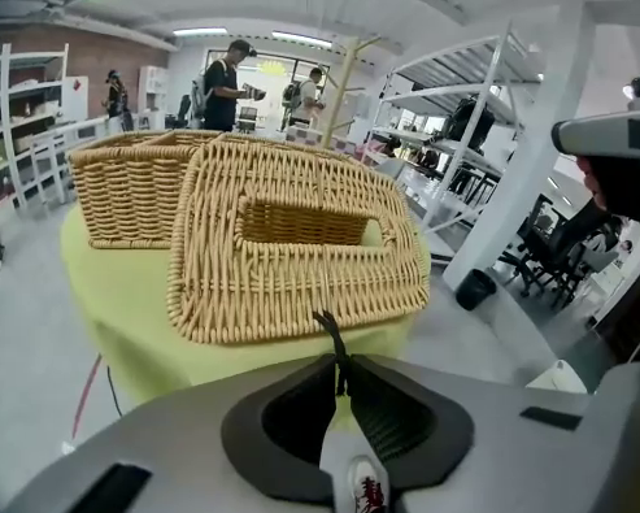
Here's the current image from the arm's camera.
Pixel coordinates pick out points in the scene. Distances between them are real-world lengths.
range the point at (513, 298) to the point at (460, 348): 0.59 meters.
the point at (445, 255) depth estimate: 1.56 meters.
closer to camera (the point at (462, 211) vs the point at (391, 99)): The point at (462, 211).
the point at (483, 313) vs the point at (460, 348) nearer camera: The point at (460, 348).
